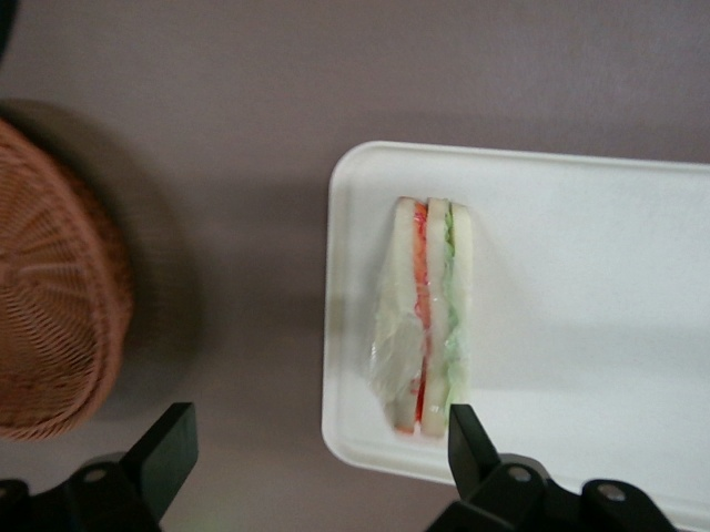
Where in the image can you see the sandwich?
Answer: (428, 317)
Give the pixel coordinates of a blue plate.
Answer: This photo doesn't show any blue plate.
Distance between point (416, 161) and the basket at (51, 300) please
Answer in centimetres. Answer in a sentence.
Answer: The distance is about 32.9 cm.
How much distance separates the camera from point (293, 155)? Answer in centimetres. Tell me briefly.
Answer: 30.8 cm from the camera.
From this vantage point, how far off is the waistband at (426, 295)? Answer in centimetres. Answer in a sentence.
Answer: I can't spot any waistband.
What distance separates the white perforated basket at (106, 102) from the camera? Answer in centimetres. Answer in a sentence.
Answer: I'd need a view that shows the white perforated basket, and this one doesn't.
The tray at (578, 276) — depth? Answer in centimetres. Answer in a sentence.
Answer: Its depth is about 29.4 cm.
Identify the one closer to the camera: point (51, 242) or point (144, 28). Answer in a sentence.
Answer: Point (144, 28) is nearer.
